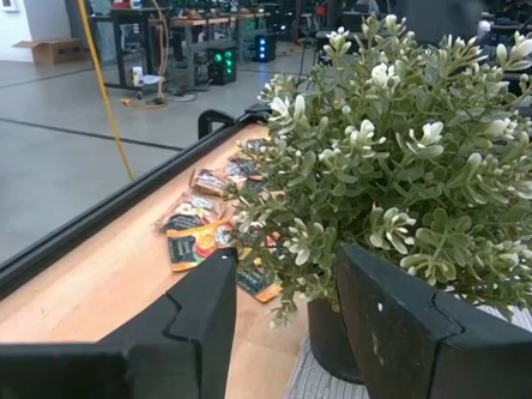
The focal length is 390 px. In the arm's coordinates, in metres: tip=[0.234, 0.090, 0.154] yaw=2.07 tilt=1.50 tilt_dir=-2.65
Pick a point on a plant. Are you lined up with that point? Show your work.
Plant: at (399, 159)
Spot straight below the gripper: below the image
Offset right in the image ≈ 0.056 m
Offset up in the image ≈ 0.064 m
Image right, in the arm's axes = (cos(yaw), sin(yaw)) = (cos(2.07), sin(2.07)) = (-0.479, 0.878)
Image up, in the arm's axes = (-sin(yaw), cos(yaw)) = (-0.878, -0.479)
Move = offset right * image right + offset up * image up = 0.056 * (-0.479, 0.878) + 0.064 * (-0.878, -0.479) = (-0.083, 0.019) m
Target = tip + move = (0.234, 0.090) + (-0.083, 0.019) = (0.151, 0.109) m
Length of the move = sqrt((-0.083)^2 + 0.019^2) = 0.085 m
Lined up (within 0.02 m)? 0.085 >= 0.02, so no
